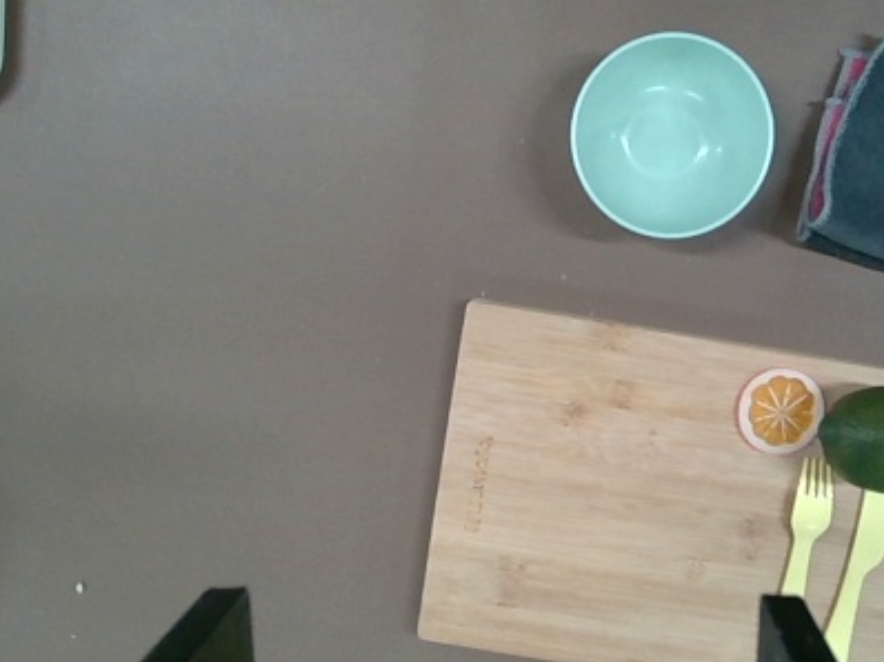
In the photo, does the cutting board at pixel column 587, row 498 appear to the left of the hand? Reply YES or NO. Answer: NO
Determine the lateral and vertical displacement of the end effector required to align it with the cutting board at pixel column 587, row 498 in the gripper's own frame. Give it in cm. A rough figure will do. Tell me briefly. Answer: You'd move 3 cm to the right and 12 cm down.
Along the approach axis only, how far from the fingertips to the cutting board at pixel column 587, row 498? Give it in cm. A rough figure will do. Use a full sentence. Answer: Depth-wise, along the approach, the cutting board at pixel column 587, row 498 lies in front of the fingers by 40 cm.
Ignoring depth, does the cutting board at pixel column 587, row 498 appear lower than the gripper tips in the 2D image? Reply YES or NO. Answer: NO.
